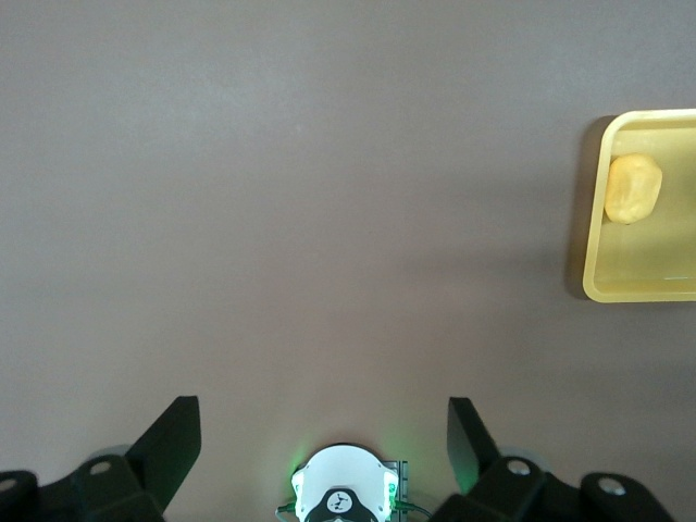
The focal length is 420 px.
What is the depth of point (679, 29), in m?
0.519
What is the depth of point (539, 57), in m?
0.535
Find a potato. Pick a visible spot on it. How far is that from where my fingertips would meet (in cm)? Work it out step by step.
Where the fingertips would meet: at (324, 425), depth ≈ 16.4 cm
Potato: at (633, 186), depth ≈ 54.2 cm
Ahead = object depth − fingertip depth = 54.2 − 16.4 = 37.8 cm
Right of the fingertips ≈ 37.6 cm
Down from the fingertips ≈ -16.5 cm
Total distance = √(ahead² + right² + down²) = √(37.8² + 37.6² + (-16.5)²) = 55.8 cm
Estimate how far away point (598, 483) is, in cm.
9.8
